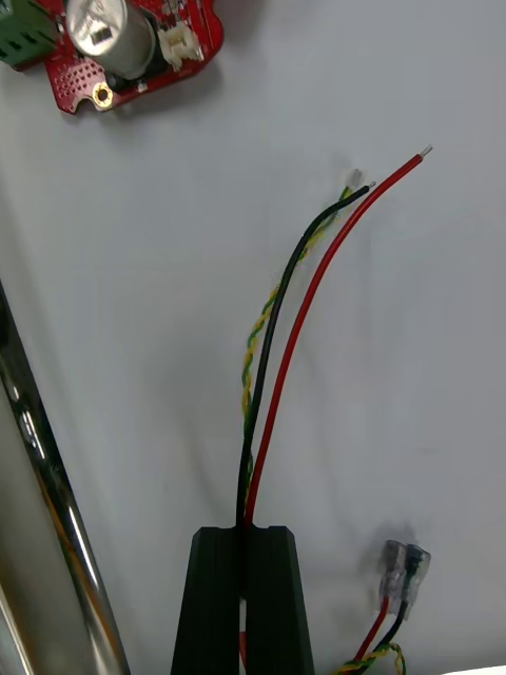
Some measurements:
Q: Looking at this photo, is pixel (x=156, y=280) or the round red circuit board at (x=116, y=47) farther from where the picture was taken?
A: Looks like pixel (x=156, y=280).
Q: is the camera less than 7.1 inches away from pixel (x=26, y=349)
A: Yes.
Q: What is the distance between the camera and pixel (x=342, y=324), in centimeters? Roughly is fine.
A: Estimated at 13 centimeters.
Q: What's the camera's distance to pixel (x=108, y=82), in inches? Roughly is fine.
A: Estimated at 4 inches.
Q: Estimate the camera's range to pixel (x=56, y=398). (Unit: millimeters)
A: Depth: 137 millimeters.
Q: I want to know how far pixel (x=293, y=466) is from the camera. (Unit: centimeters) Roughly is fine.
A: Roughly 14 centimeters from the viewpoint.
